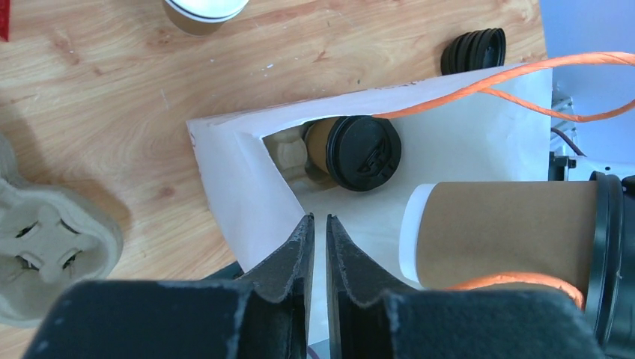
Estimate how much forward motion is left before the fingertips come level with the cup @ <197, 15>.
Approximately 0.206 m
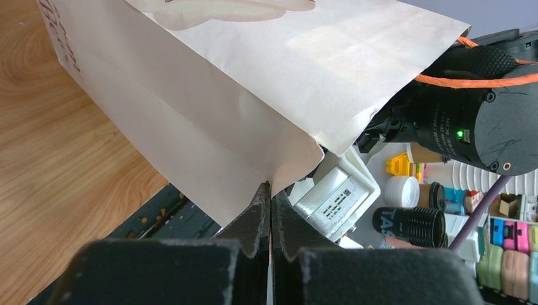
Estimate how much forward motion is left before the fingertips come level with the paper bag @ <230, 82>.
Approximately 0.020 m
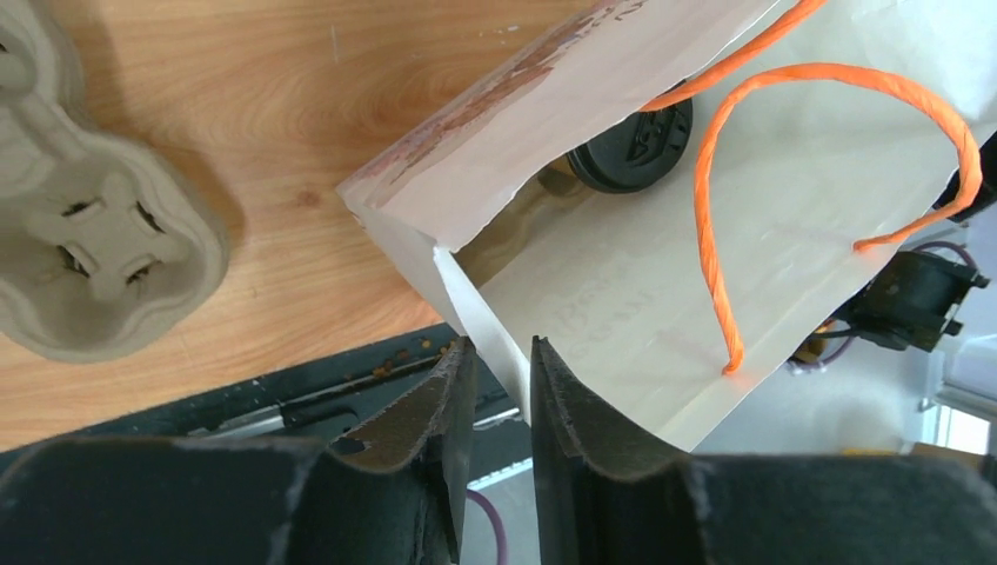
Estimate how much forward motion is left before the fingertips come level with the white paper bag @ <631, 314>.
Approximately 0.059 m
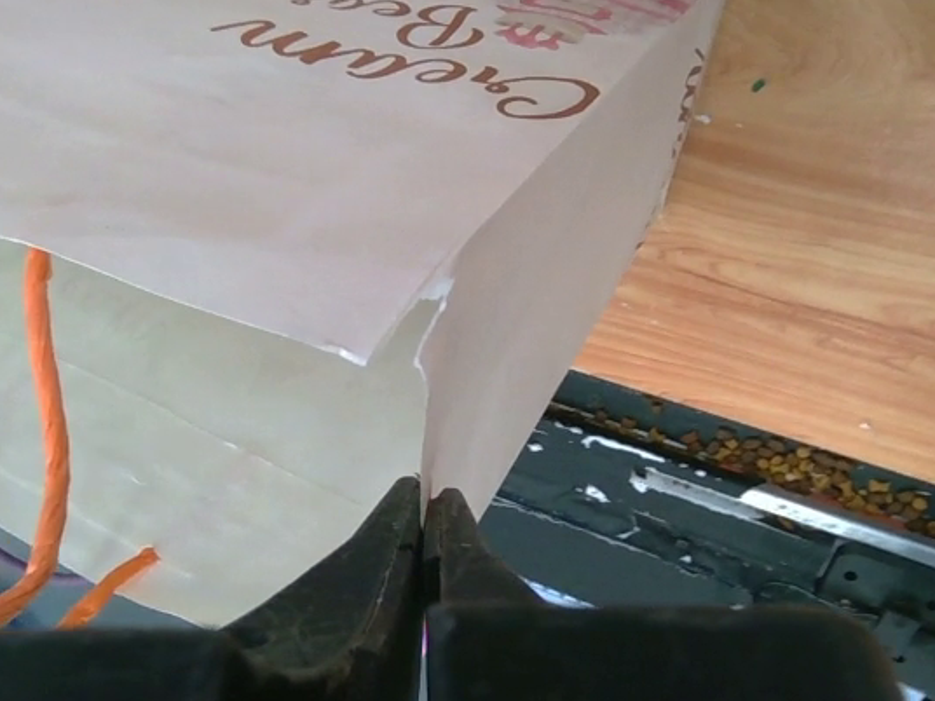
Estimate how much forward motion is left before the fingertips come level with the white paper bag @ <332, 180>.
Approximately 0.041 m
